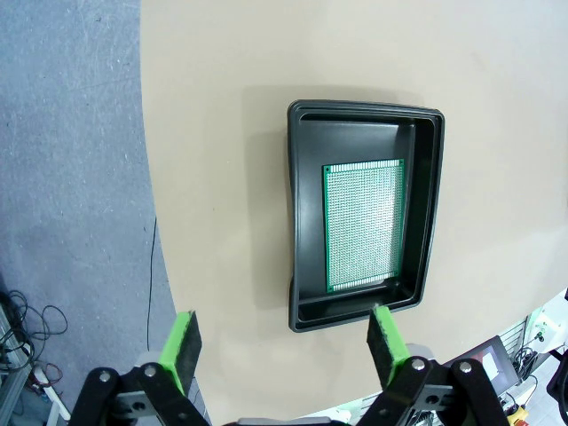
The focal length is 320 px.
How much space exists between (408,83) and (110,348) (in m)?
1.474

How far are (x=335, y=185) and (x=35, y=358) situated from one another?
166.8 centimetres

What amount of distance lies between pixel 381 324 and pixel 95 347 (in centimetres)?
148.4

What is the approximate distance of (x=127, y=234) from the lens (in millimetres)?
1085

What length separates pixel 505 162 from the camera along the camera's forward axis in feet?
1.062

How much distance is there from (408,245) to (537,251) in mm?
309

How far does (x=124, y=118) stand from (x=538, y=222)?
1169 millimetres

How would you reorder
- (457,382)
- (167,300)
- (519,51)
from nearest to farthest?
1. (457,382)
2. (519,51)
3. (167,300)

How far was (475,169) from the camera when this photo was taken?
1.020 feet

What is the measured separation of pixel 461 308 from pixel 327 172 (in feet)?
0.911

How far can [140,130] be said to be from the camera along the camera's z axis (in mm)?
1000

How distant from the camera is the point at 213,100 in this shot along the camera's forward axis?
0.222 meters

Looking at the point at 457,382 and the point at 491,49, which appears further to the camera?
the point at 491,49

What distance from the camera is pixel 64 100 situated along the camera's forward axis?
2.940 feet

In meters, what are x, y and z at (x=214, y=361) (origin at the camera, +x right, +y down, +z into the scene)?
(-0.069, 0.142, 0.287)

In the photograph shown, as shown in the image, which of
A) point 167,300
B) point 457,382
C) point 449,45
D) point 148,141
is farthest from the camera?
point 167,300

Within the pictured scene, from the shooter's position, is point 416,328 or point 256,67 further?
point 416,328

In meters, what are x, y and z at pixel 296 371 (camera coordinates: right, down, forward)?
(0.013, 0.167, 0.318)

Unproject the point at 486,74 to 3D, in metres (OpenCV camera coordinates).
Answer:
(0.227, -0.161, 0.282)

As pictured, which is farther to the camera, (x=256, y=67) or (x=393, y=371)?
(x=256, y=67)

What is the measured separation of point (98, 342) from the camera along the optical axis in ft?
3.848

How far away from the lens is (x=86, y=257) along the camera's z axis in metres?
1.065

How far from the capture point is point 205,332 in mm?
275
